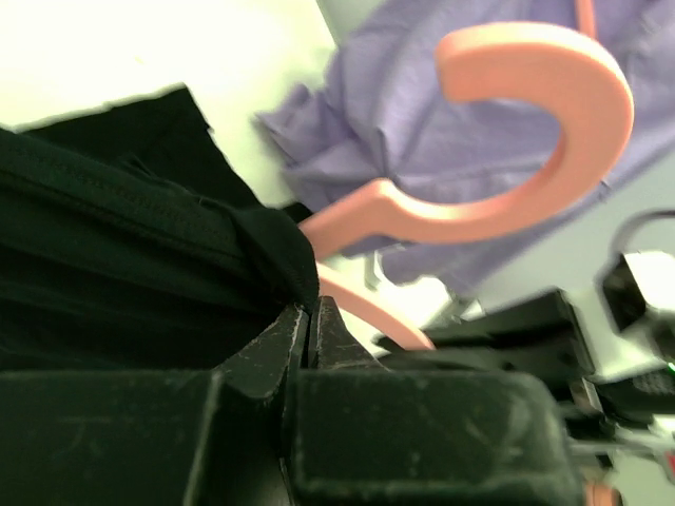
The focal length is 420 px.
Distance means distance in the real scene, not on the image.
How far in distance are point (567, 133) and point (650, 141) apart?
0.794 feet

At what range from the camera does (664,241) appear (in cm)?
56.9

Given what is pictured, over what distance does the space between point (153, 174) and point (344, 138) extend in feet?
0.82

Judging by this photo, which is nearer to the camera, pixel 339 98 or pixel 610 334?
pixel 610 334

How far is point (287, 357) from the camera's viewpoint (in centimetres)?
8.8

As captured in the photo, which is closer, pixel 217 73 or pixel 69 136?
pixel 69 136

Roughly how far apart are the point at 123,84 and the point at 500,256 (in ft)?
1.42

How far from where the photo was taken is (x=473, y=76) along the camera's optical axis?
0.10 meters

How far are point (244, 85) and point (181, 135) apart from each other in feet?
0.47

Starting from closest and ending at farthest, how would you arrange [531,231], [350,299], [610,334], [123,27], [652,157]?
[350,299] < [610,334] < [652,157] < [531,231] < [123,27]

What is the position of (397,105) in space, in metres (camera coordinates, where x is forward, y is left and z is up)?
(0.440, -0.072, 0.161)

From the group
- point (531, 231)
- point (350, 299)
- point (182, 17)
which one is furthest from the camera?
point (182, 17)

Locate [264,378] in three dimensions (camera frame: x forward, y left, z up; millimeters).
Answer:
(74, 12, -22)

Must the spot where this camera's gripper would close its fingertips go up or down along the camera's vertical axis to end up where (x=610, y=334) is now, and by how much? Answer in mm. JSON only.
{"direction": "down", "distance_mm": 30}

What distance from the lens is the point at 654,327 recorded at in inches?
8.91

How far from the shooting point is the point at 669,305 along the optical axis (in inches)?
8.63

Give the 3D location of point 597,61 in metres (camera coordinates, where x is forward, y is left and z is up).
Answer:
(0.098, -0.064, 0.047)

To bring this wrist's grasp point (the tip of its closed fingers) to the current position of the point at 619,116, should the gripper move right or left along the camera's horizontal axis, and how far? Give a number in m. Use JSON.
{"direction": "right", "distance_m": 0.081}

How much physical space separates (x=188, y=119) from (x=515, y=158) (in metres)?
0.36

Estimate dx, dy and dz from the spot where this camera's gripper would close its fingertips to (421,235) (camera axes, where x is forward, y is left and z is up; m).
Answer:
(0.004, -0.039, 0.025)

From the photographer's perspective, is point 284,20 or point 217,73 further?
point 284,20

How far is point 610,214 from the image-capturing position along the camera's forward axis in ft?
2.06

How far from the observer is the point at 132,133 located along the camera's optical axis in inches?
17.13

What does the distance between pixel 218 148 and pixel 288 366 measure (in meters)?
0.47

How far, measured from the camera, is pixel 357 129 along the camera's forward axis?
0.50 m

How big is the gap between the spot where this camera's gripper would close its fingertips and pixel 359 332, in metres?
0.45

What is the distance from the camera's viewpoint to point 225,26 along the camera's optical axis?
0.57 meters
